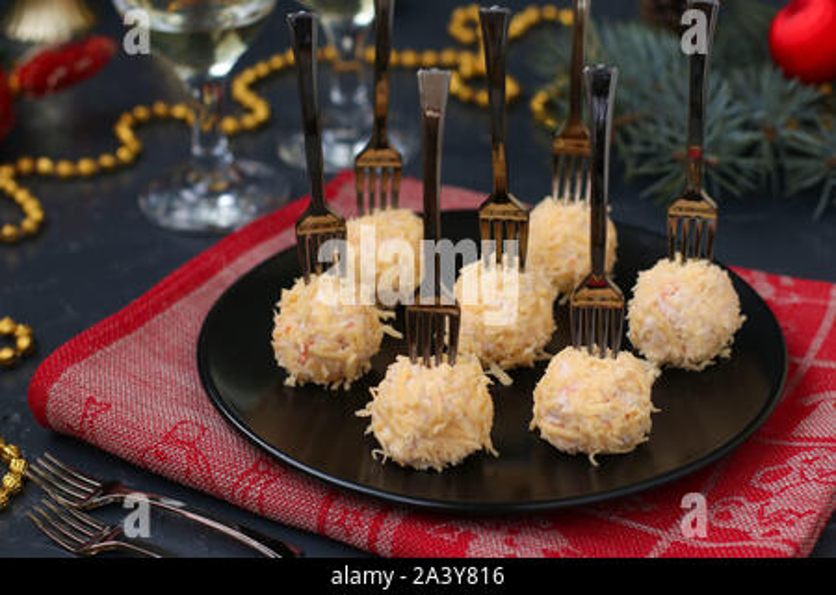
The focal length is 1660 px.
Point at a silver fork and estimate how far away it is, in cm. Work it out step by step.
Pixel: (437, 307)
Endpoints: (430, 363), (433, 69)
Apparent size = √((433 - 430)² + (363 - 69)²) = 294 px
Actual size ≈ 9.9 cm
Distance from the camera = focal length × actual size / apparent size = 1660 × 9.9 / 294 = 55.9 cm
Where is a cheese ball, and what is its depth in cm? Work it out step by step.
Pixel: (431, 413)
Endpoints: (368, 426), (491, 402)
Apparent size = √((491 - 368)² + (426 - 402)²) = 125 px
Actual size ≈ 4.1 cm
Distance from the camera = focal length × actual size / apparent size = 1660 × 4.1 / 125 = 54.4 cm
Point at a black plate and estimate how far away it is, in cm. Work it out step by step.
Pixel: (521, 452)
Endpoints: (209, 391), (766, 413)
Apparent size = √((766 - 209)² + (413 - 391)²) = 557 px
Actual size ≈ 19.2 cm
Distance from the camera = focal length × actual size / apparent size = 1660 × 19.2 / 557 = 57.2 cm
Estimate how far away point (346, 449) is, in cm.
55.9
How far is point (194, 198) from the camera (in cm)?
79.4
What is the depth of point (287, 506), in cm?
55.5
